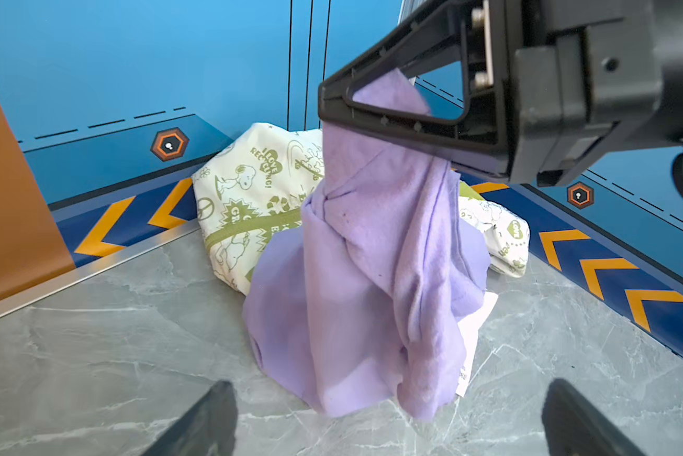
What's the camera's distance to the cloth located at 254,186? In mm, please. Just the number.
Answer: 478
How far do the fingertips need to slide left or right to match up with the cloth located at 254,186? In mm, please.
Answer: 184 left
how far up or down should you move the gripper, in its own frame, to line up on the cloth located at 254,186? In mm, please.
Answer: 111 down
